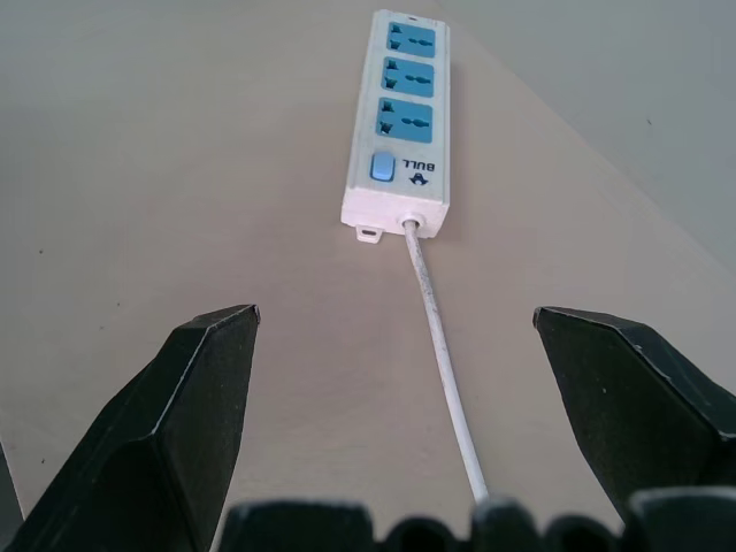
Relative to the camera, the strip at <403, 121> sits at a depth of 28 centimetres.
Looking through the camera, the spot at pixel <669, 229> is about 35 centimetres away.
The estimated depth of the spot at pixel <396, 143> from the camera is 26 centimetres.
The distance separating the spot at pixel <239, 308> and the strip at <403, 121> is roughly 21 centimetres.
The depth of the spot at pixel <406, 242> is 29 centimetres.
